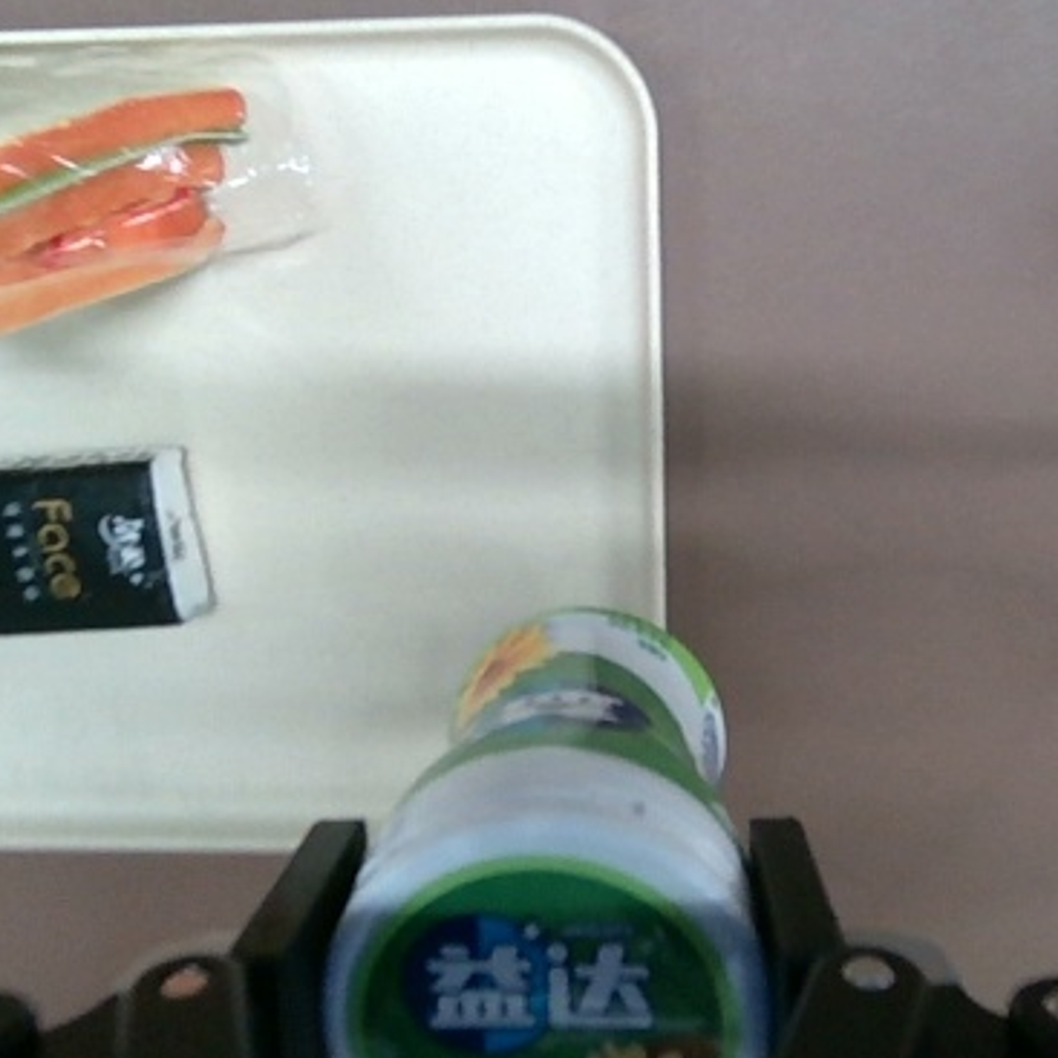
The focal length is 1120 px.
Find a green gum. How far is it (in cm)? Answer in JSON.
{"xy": [546, 955], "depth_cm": 13.0}
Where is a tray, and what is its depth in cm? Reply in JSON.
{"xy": [537, 393], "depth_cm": 34.8}
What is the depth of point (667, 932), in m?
0.129
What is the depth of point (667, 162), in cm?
33.1
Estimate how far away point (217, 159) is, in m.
0.329
